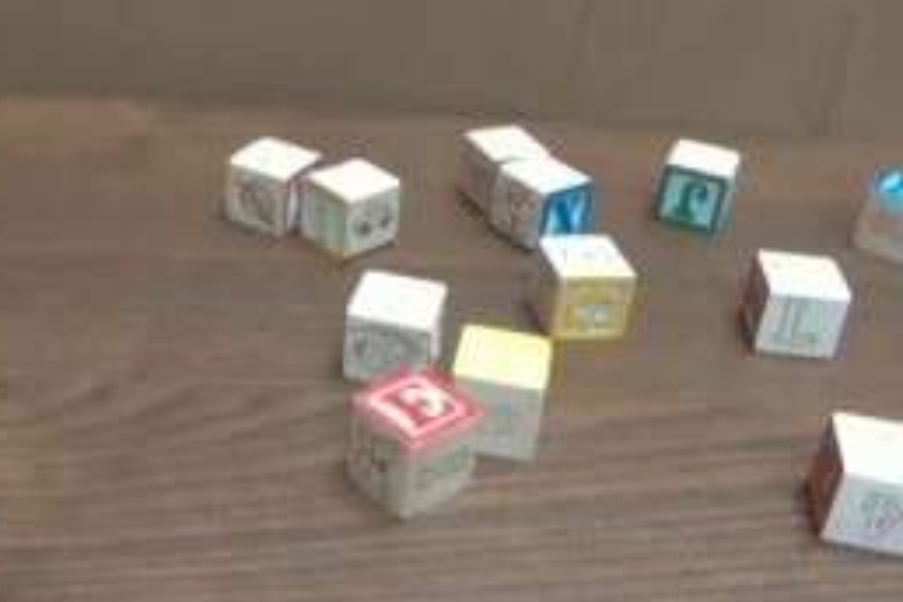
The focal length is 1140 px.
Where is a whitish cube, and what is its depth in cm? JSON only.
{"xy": [393, 320], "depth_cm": 39.2}
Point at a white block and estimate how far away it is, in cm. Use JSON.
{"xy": [876, 474], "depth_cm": 33.8}
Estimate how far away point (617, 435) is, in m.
0.394
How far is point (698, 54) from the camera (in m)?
0.618
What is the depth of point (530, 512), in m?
0.357
